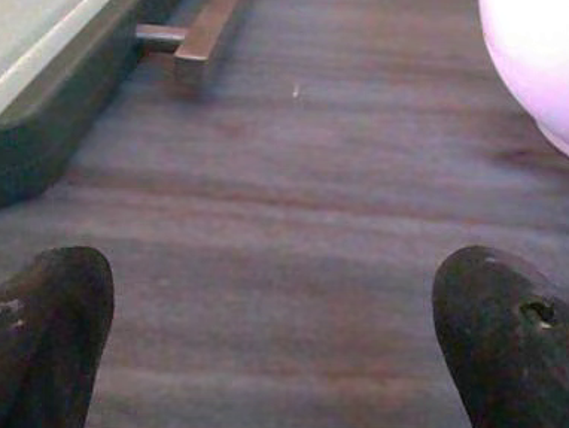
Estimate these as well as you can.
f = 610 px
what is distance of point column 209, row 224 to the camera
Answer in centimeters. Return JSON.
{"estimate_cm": 16.5}
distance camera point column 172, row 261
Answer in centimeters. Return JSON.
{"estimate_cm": 15.2}
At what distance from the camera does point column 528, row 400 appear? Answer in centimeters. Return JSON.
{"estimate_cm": 7.0}
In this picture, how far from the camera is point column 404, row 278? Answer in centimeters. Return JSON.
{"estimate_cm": 15.8}
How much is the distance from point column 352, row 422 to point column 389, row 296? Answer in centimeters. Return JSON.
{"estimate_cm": 3.8}
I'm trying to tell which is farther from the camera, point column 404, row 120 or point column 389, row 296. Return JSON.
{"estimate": "point column 404, row 120"}
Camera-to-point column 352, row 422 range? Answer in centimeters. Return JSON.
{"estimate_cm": 12.4}
